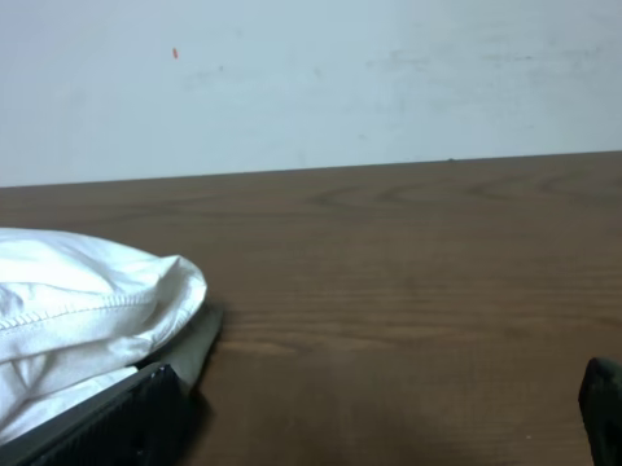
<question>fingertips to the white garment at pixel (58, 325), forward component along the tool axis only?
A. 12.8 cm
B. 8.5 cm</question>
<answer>B</answer>
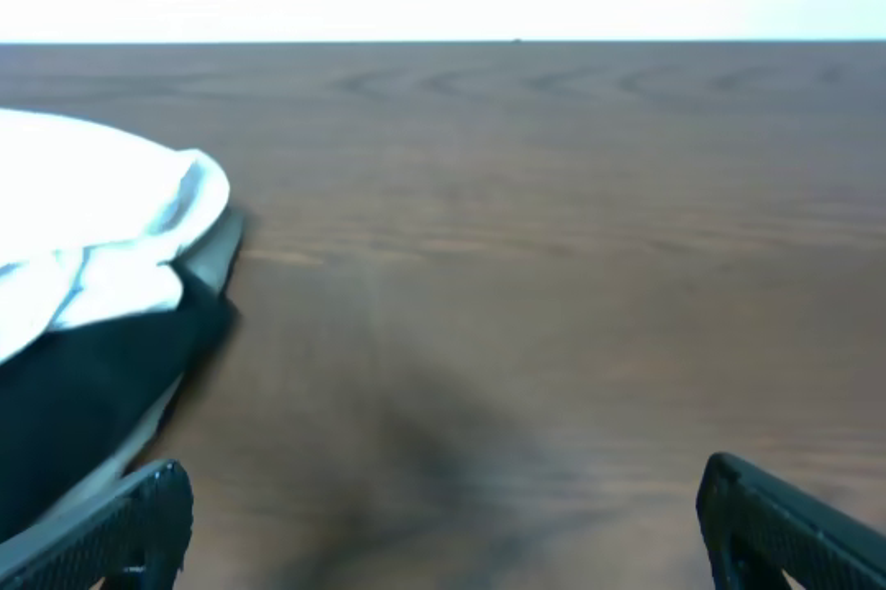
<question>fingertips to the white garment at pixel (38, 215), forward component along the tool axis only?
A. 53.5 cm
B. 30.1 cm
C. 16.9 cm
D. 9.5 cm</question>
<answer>C</answer>
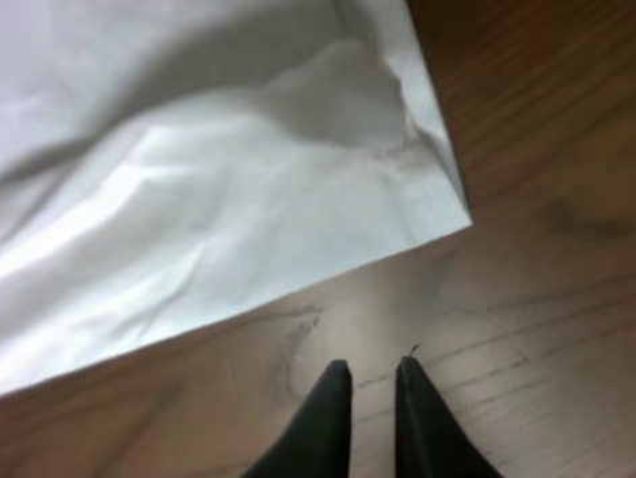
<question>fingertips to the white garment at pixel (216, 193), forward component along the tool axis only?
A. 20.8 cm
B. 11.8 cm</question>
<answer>B</answer>
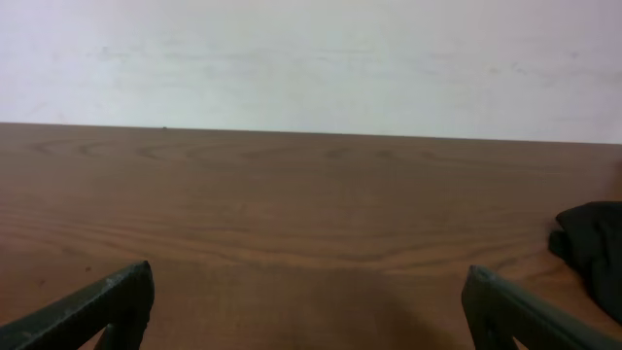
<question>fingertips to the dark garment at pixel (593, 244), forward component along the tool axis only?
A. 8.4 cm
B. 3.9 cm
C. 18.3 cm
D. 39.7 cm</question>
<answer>C</answer>
